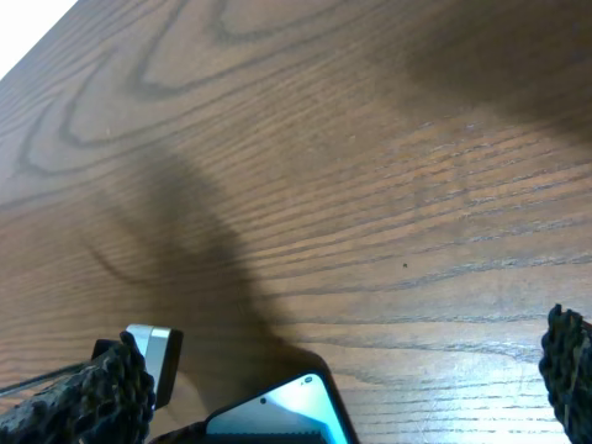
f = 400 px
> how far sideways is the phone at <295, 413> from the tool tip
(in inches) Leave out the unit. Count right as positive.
-1
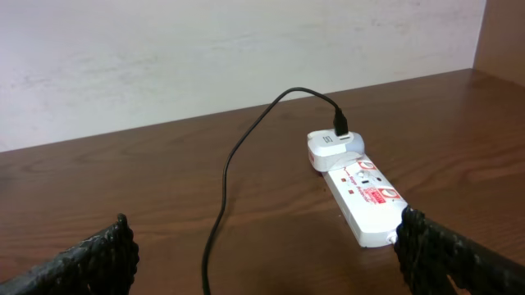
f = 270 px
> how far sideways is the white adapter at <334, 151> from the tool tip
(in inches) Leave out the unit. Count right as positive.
4
